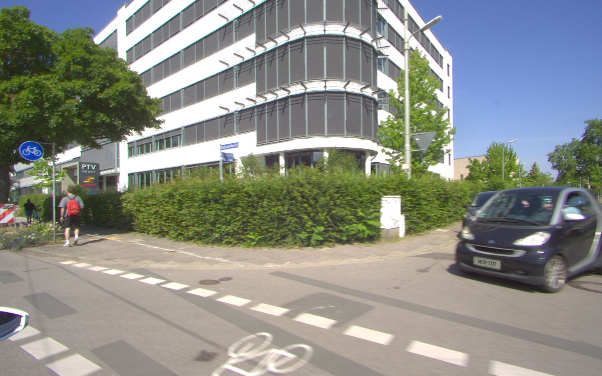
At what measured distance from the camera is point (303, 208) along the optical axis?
851 cm

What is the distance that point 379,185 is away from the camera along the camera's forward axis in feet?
31.2

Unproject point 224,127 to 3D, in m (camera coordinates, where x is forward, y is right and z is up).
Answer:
(22.16, -5.57, 4.59)

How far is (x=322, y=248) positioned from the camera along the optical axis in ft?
27.4

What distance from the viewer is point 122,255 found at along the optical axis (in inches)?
315

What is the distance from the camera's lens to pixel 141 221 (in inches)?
483

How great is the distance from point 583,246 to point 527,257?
1.11 metres

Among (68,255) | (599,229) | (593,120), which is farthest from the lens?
(593,120)

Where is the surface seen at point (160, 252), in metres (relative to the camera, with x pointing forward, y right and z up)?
(8.26, -3.78, -1.52)

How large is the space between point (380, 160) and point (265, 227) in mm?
19447

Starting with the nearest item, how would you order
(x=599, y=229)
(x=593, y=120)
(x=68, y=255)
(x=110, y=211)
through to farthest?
(x=599, y=229)
(x=68, y=255)
(x=110, y=211)
(x=593, y=120)

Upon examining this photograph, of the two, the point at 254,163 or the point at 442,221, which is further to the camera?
the point at 254,163

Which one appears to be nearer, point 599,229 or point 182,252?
point 599,229

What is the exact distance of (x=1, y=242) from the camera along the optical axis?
1064 centimetres

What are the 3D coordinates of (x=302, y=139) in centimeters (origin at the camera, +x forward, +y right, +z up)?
(1771, 7, 302)

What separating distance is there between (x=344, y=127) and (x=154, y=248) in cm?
1196

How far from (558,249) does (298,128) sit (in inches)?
576

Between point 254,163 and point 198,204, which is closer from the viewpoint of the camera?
point 198,204

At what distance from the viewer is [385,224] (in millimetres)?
9553

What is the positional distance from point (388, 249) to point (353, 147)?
403 inches

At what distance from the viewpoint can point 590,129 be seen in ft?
220

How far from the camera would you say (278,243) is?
8720 mm

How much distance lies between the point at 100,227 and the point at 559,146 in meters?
88.8
